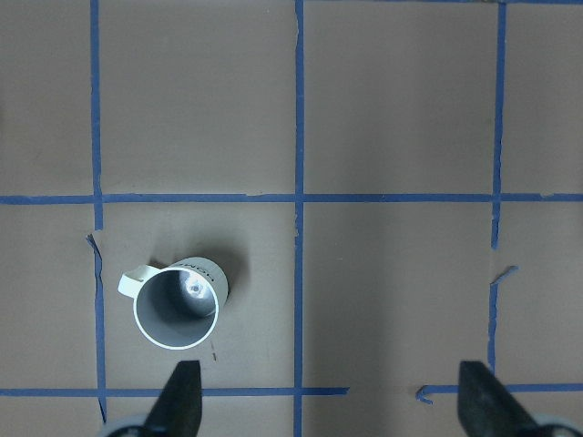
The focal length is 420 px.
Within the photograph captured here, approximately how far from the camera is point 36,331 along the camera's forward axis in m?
0.514

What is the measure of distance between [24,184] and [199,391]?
47.2 centimetres

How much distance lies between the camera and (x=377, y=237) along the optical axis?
51.5 centimetres

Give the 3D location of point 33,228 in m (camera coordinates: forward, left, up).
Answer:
(0.506, 0.316, -0.012)

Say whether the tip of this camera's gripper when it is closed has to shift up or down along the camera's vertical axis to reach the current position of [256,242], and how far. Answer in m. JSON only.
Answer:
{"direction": "up", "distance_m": 0.028}

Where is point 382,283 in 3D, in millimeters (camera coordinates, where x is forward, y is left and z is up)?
(519, -107, -81)

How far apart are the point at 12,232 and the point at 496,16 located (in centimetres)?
63.6

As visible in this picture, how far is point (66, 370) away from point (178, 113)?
13.58 inches

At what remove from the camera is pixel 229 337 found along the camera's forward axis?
520 millimetres

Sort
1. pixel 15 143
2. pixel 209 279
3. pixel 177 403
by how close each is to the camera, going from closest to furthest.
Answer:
pixel 177 403, pixel 209 279, pixel 15 143

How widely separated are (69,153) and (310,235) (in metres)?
0.304

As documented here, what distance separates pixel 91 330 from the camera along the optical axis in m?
0.516

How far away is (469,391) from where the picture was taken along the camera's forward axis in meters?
0.137

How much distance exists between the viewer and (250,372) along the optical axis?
0.522 metres

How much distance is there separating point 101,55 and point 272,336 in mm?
393

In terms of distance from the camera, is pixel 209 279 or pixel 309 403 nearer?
pixel 209 279

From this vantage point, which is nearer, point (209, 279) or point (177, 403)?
point (177, 403)

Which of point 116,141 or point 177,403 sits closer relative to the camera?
point 177,403

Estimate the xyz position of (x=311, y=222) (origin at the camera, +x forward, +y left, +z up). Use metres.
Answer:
(0.513, -0.019, -0.006)

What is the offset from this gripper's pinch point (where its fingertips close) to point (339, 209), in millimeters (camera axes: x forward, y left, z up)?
(352, -41, 68)

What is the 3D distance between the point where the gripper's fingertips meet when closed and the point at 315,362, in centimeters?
38.3

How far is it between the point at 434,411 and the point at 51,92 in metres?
0.609

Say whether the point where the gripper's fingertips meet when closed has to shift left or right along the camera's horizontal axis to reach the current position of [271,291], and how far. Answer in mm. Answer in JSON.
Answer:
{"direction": "left", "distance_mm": 42}

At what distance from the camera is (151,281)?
1.498ft

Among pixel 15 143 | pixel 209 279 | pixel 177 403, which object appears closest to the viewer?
pixel 177 403

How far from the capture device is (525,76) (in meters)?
0.506

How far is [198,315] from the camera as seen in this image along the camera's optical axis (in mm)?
516
